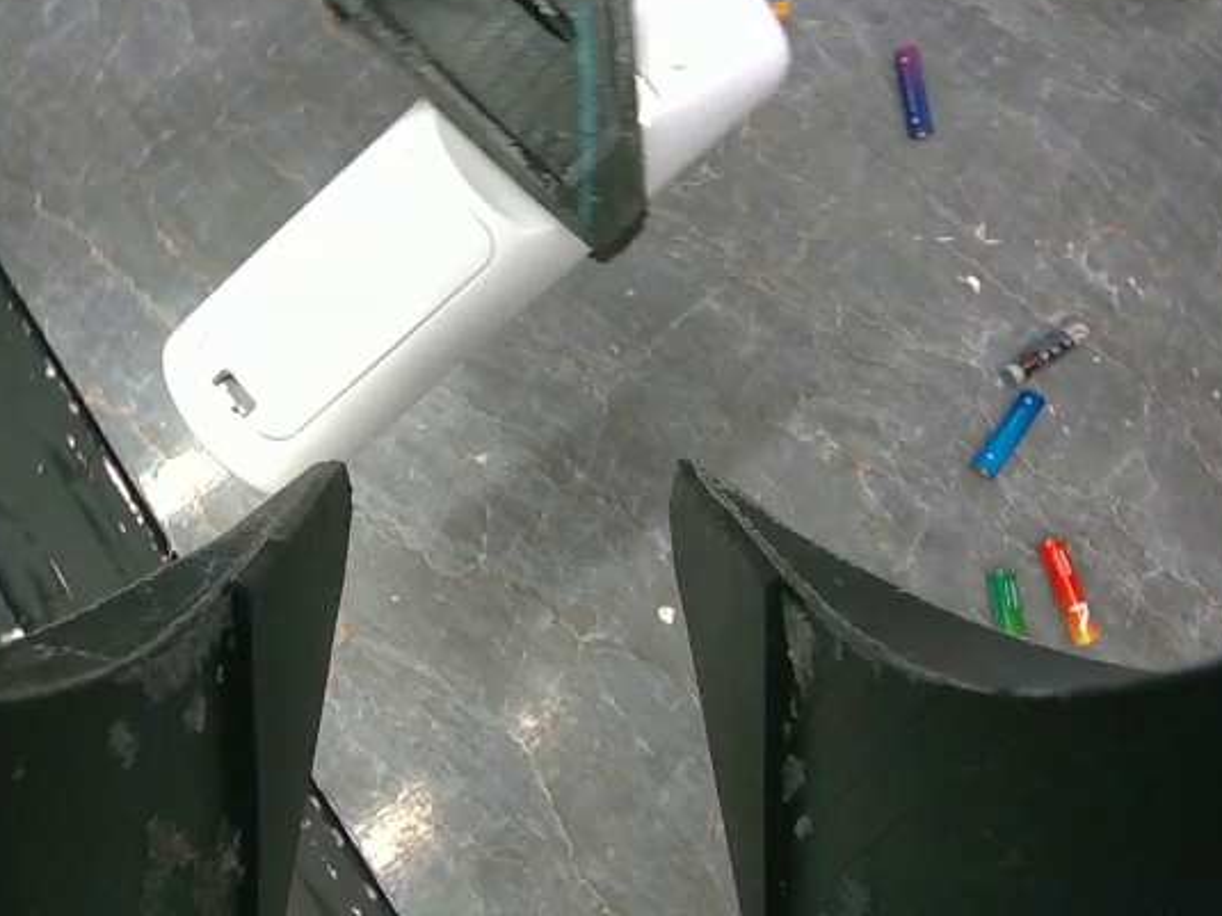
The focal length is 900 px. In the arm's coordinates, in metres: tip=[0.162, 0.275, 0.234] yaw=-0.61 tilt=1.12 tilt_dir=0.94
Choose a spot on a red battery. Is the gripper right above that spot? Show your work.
Red battery: at (1063, 579)
Where the gripper would land: (488, 542)
Gap right in the picture ~ 0.236 m
Gap up in the picture ~ -0.018 m
Picture right, in the arm's axes = (cos(yaw), sin(yaw)) = (cos(-0.61), sin(-0.61)) = (0.820, -0.573)
Picture up, in the arm's axes = (-sin(yaw), cos(yaw)) = (0.573, 0.820)
Move = gap right * picture right + gap up * picture up = 0.236 * (0.820, -0.573) + (-0.018) * (0.573, 0.820) = (0.183, -0.150) m
Goal = tip + move = (0.162, 0.275) + (0.183, -0.150) = (0.345, 0.125) m
Length of the move = sqrt(0.183**2 + (-0.150)**2) = 0.237 m
Lined up (within 0.02 m)? 0.237 >= 0.02, so no
